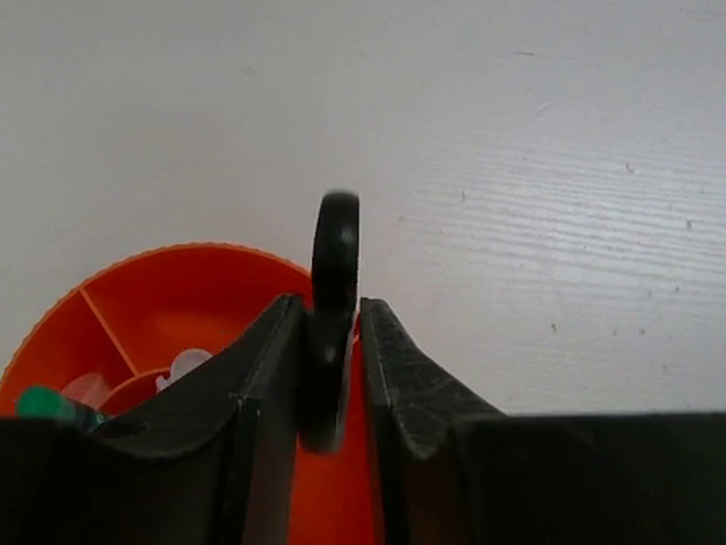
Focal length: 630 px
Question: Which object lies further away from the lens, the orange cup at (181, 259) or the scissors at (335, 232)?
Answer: The more distant is the orange cup.

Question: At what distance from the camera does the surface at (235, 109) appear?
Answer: Its depth is about 33.1 cm.

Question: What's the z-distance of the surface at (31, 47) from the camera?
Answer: 33.7 cm, roughly.

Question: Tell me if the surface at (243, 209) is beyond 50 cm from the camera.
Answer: Nope.

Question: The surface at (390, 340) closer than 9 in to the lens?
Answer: Yep.

